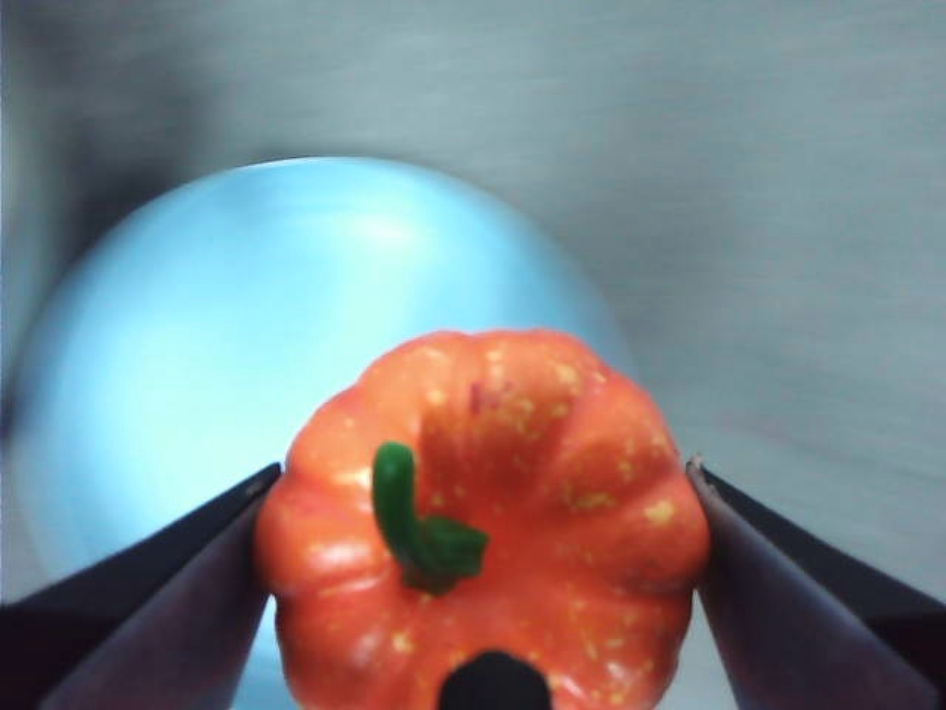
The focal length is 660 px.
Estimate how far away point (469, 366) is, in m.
0.107
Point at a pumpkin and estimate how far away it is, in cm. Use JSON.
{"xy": [487, 512], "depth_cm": 10.1}
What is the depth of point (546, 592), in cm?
9.7
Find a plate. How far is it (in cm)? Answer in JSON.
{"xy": [191, 357], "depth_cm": 25.5}
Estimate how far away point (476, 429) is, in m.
0.101
